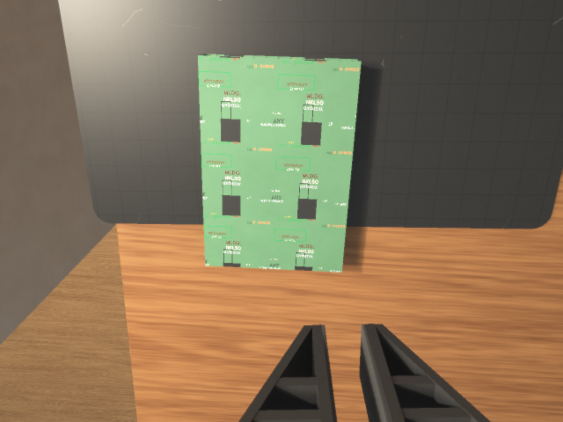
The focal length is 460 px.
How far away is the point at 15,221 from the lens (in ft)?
2.35

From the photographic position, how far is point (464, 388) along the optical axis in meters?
0.49

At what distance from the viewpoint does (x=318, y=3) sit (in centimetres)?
35.7

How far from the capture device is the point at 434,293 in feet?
1.48

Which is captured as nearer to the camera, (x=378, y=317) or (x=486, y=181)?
(x=486, y=181)

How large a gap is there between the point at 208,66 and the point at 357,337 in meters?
0.30

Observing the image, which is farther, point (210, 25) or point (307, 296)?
point (307, 296)

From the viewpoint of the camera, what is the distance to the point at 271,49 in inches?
14.62

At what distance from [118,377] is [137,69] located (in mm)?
1243

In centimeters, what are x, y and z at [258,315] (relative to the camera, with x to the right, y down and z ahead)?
(-2.4, 10.7, 46.9)

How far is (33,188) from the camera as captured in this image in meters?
0.76

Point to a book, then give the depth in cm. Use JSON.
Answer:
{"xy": [276, 159], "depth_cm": 37.9}

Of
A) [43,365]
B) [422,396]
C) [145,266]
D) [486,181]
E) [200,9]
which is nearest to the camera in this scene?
[422,396]

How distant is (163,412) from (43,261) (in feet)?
1.38

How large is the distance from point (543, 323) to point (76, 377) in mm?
1350

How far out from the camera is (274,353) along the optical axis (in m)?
0.49

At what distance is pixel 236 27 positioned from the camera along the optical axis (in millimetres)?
366

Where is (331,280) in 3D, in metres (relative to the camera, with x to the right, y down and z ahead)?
(0.049, 0.068, 0.450)
